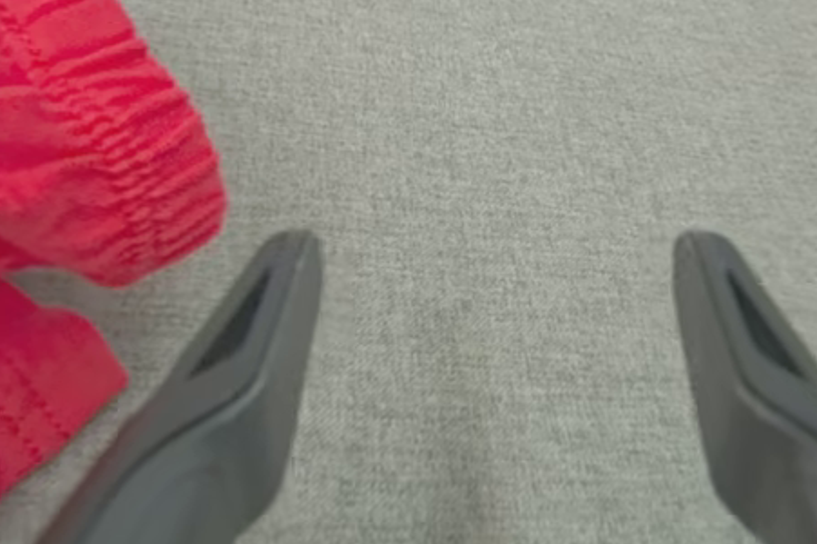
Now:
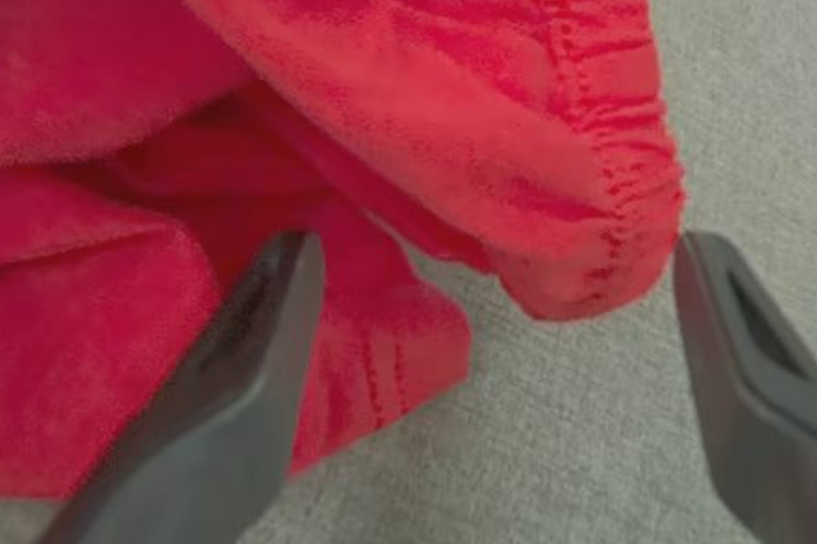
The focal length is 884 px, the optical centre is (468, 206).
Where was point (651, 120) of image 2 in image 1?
[128, 59]
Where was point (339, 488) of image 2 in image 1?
[18, 529]
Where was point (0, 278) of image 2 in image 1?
out of view
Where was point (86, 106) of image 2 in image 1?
out of view
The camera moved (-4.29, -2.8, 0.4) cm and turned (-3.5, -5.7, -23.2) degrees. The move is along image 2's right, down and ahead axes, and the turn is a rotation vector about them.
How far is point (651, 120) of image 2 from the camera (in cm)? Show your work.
In image 1: (128, 59)
Lens distortion: small
Without the rotation = (128, 59) rotated by (3.5, 5.7, 23.2) degrees = (313, -95)
Parallax in x = 313 - 651 = -338 px
Pixels from centre = 313 - 468 = -155 px
Depth = (focal length * move right - pixels from centre * move ahead) / parallax = (884 * (-4.29) - (-155) * 0.4) / (-338) = (-3792.36 - (-62)) / (-338) = -3730.36 / (-338) = 11.0 cm
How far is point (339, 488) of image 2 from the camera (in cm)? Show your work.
In image 1: (18, 529)
Lens distortion: too large to triangulate
Estimated depth: about 12.3 cm
